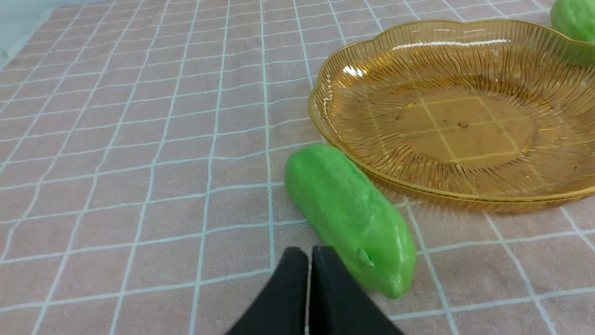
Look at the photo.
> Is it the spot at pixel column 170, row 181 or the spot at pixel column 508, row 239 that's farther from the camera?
The spot at pixel column 170, row 181.
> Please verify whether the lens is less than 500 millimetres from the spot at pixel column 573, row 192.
Yes.
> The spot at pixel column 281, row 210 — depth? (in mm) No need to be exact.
301 millimetres.
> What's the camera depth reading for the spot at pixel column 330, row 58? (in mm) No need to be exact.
375 millimetres.
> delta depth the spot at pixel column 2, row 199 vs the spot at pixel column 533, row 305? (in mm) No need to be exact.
112 millimetres.
